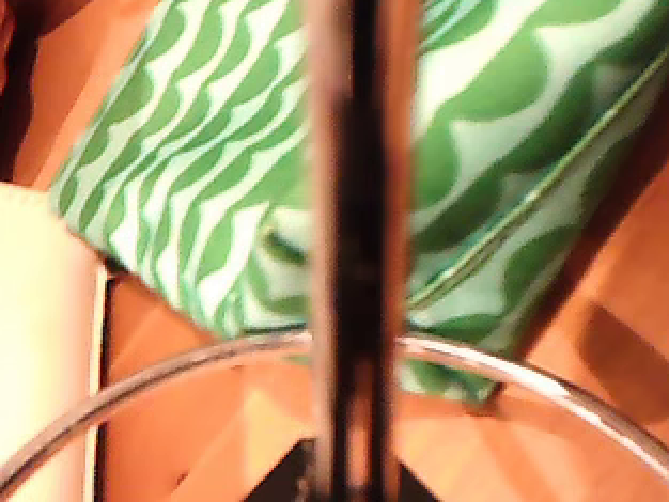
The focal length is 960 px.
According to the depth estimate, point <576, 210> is 164 mm from the camera.
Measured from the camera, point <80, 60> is 335 mm away.
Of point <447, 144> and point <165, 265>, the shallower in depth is point <447, 144>.
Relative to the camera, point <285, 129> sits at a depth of 220 mm.
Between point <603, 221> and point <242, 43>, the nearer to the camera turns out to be point <603, 221>.
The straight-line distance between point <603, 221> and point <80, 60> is 209 mm.
